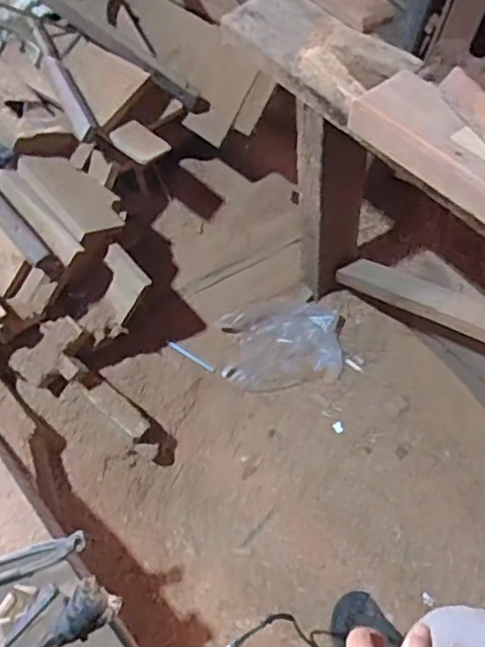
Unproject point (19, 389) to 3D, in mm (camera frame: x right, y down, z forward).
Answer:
(-426, 129, 1218)

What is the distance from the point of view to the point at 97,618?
892 mm

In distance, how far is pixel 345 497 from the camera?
1290 mm

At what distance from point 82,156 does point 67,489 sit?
25.44 inches

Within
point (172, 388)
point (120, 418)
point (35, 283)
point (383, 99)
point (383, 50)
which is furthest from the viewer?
point (172, 388)

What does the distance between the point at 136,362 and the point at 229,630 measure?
1.862 feet

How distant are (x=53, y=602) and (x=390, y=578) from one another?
63.8cm

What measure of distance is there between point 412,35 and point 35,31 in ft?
2.544

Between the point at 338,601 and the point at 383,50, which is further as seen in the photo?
the point at 338,601

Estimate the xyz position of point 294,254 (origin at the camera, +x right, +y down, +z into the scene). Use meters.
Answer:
(0.117, -0.152, 1.386)

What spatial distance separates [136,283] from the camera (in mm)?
1160

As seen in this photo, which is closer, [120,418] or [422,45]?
[120,418]

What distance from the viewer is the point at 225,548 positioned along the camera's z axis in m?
1.271

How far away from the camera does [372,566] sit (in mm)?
1217

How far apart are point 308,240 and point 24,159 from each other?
584mm

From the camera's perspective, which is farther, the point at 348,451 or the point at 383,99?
the point at 348,451

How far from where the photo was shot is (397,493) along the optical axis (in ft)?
4.176

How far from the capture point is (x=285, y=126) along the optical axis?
1.319 meters

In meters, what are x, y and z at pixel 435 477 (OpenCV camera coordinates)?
(0.404, 0.323, 1.267)

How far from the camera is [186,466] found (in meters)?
1.329

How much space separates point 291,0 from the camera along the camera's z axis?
3.181ft

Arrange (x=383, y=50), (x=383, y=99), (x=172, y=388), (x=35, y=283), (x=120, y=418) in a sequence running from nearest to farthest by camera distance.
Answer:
1. (x=383, y=99)
2. (x=383, y=50)
3. (x=35, y=283)
4. (x=120, y=418)
5. (x=172, y=388)

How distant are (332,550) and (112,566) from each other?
44.2 centimetres
